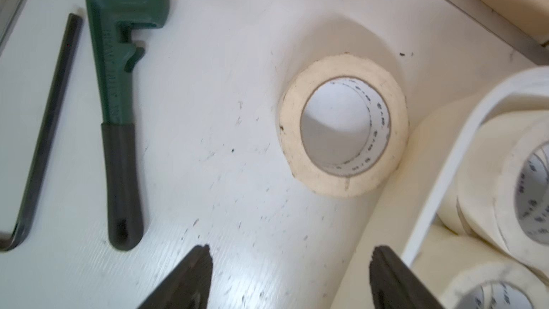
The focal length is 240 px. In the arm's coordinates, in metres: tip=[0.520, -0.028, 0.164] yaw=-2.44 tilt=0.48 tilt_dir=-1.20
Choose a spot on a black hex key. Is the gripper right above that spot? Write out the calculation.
Black hex key: at (43, 132)
Going straight down, the gripper lands at: (268, 174)
Error right in the picture ≈ -0.190 m
Error up in the picture ≈ 0.042 m
Picture right, in the arm's axes = (cos(yaw), sin(yaw)) = (cos(-2.44), sin(-2.44)) = (-0.764, -0.645)
Picture up, in the arm's axes = (-sin(yaw), cos(yaw)) = (0.645, -0.764)
Move = error right · picture right + error up · picture up = -0.190 · (-0.764, -0.645) + 0.042 · (0.645, -0.764) = (0.172, 0.090) m
Goal = tip + move = (0.520, -0.028) + (0.172, 0.090) = (0.692, 0.062) m
Length of the move = √(0.172² + 0.090²) = 0.194 m
Lined up (within 0.02 m)? 0.194 ≥ 0.02, so no
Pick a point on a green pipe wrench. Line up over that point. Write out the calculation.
Green pipe wrench: at (117, 58)
Going straight down, the gripper lands at: (268, 174)
Error right in the picture ≈ -0.123 m
Error up in the picture ≈ 0.098 m
Picture right, in the arm's axes = (cos(yaw), sin(yaw)) = (cos(-2.44), sin(-2.44)) = (-0.764, -0.645)
Picture up, in the arm's axes = (-sin(yaw), cos(yaw)) = (0.645, -0.764)
Move = error right · picture right + error up · picture up = -0.123 · (-0.764, -0.645) + 0.098 · (0.645, -0.764) = (0.157, 0.004) m
Goal = tip + move = (0.520, -0.028) + (0.157, 0.004) = (0.677, -0.024) m
Length of the move = √(0.157² + 0.004²) = 0.157 m
Lined up already (within 0.02 m)? 0.157 ≥ 0.02, so no
